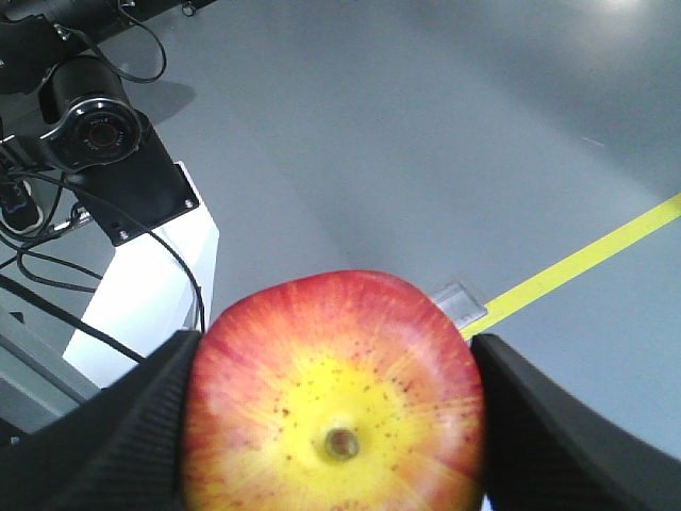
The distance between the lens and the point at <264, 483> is 0.1 m.
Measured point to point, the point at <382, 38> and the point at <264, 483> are 2.2 m apart.
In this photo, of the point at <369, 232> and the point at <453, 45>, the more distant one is the point at <453, 45>.
